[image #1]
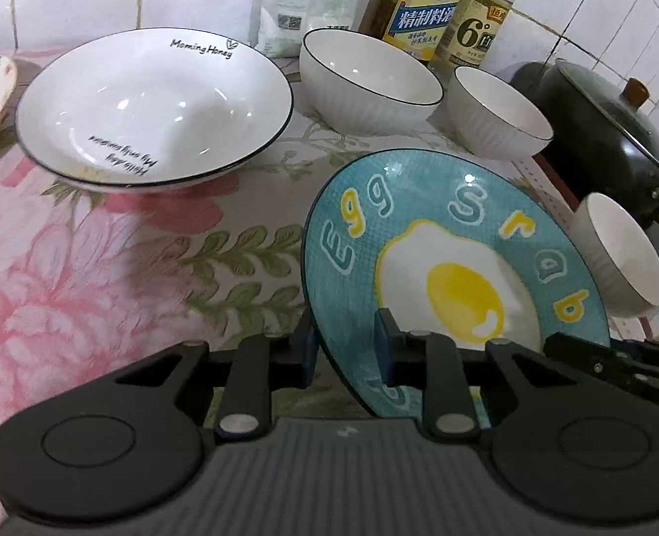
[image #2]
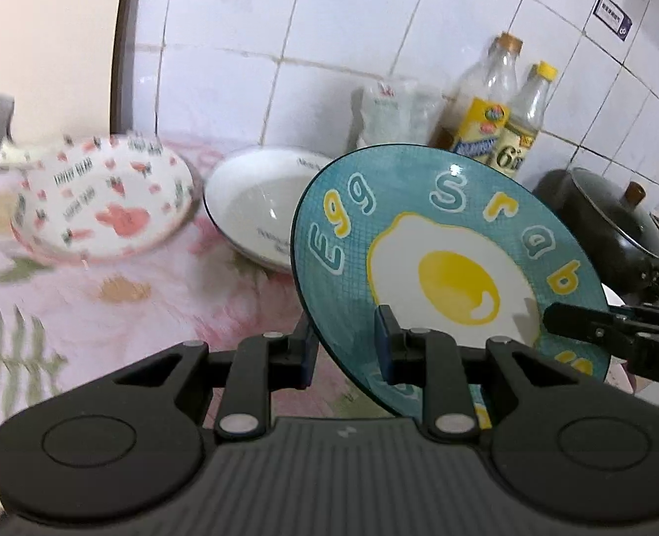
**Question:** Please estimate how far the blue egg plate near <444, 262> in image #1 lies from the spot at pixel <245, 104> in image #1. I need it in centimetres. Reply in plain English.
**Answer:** The blue egg plate near <444, 262> in image #1 and the spot at pixel <245, 104> in image #1 sit about 18.1 centimetres from each other.

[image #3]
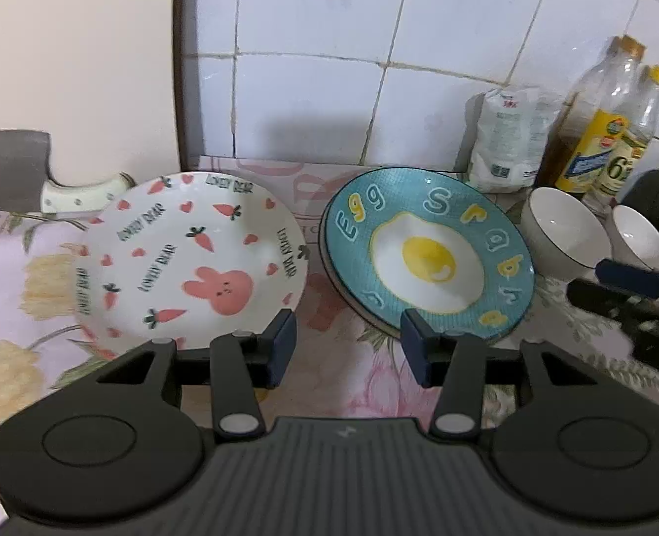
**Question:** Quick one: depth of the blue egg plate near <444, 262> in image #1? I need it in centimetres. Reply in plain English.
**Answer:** The distance between the lens and the blue egg plate near <444, 262> in image #1 is 21.4 centimetres.

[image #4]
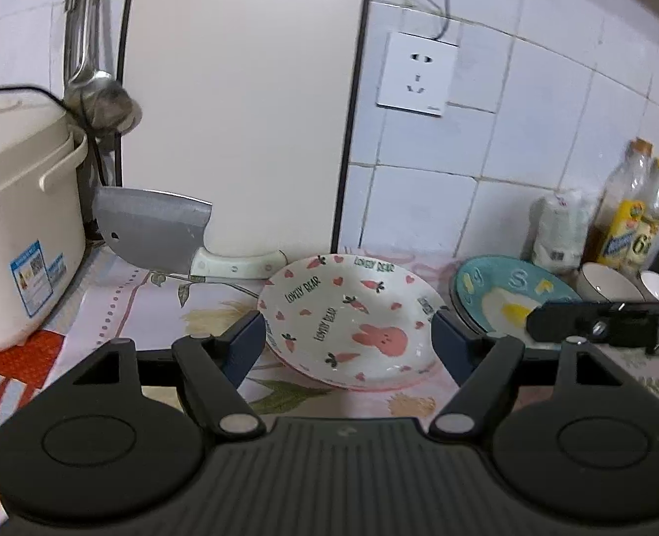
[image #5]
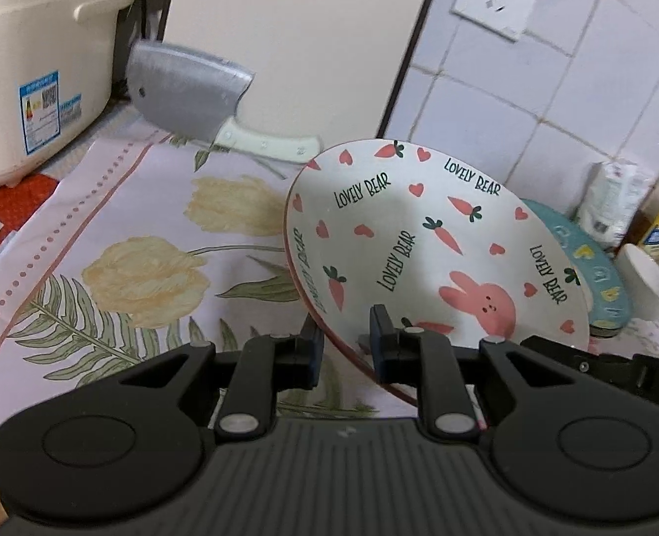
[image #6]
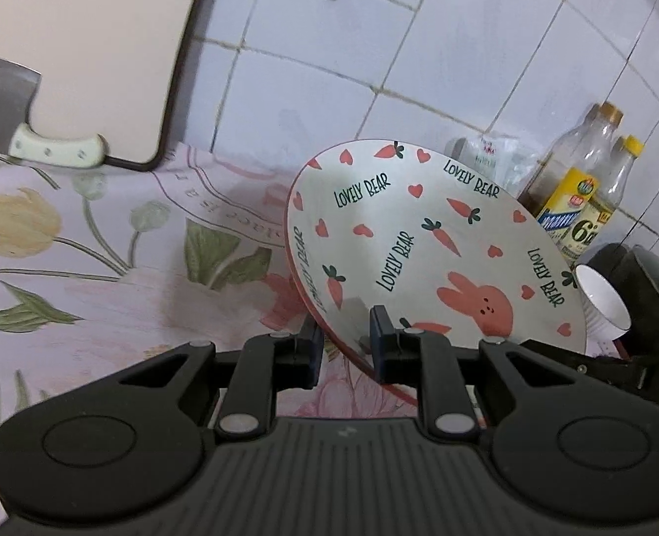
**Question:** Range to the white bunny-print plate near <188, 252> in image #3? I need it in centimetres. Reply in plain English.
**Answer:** Measured from the camera, the white bunny-print plate near <188, 252> in image #3 is 31.2 centimetres away.

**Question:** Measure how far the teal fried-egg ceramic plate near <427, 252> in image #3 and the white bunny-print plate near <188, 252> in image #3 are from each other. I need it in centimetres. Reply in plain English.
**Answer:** The teal fried-egg ceramic plate near <427, 252> in image #3 and the white bunny-print plate near <188, 252> in image #3 are 21.8 centimetres apart.

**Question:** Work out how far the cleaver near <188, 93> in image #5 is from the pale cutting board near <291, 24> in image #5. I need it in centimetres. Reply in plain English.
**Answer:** The straight-line distance between the cleaver near <188, 93> in image #5 and the pale cutting board near <291, 24> in image #5 is 13.5 centimetres.

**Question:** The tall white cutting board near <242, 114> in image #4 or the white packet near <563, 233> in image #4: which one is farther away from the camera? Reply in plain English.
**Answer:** Of the tall white cutting board near <242, 114> in image #4 and the white packet near <563, 233> in image #4, the one with the larger depth is the white packet.

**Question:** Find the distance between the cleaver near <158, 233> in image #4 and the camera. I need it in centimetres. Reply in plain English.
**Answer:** The distance between the lens and the cleaver near <158, 233> in image #4 is 41.2 centimetres.

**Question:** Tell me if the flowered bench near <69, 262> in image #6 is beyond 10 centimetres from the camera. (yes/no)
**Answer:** Yes

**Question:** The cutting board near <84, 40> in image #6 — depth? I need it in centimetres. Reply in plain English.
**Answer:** As far as I can tell, the cutting board near <84, 40> in image #6 is 23.1 centimetres from the camera.

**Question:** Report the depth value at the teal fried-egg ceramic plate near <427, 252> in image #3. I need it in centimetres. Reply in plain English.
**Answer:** Seen from the camera, the teal fried-egg ceramic plate near <427, 252> in image #3 lies at a depth of 33.7 centimetres.

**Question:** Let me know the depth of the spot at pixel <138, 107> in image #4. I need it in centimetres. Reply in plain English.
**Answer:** The spot at pixel <138, 107> in image #4 sits 35.2 centimetres from the camera.

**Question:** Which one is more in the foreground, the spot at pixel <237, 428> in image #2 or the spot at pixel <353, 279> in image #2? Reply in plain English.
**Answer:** The nearer to the camera, of the spot at pixel <237, 428> in image #2 and the spot at pixel <353, 279> in image #2, is the spot at pixel <237, 428> in image #2.

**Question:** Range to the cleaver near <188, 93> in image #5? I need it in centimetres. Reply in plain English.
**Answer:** Seen from the camera, the cleaver near <188, 93> in image #5 lies at a depth of 35.2 centimetres.

